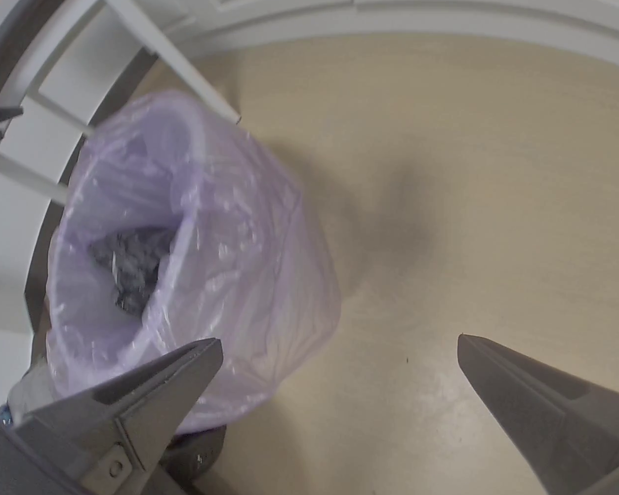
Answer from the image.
estimated depth of the spot at pixel (474, 171) = 28.8 centimetres.
distance camera to the spot at pixel (289, 89) = 46.7 centimetres.
depth to the spot at pixel (245, 422) = 33.8 centimetres.
range to the spot at pixel (560, 296) = 21.4 centimetres.
the spot at pixel (463, 170) depth = 29.5 centimetres.
the spot at pixel (250, 115) distance to camera = 49.0 centimetres.
depth to the spot at pixel (344, 59) = 43.1 centimetres.
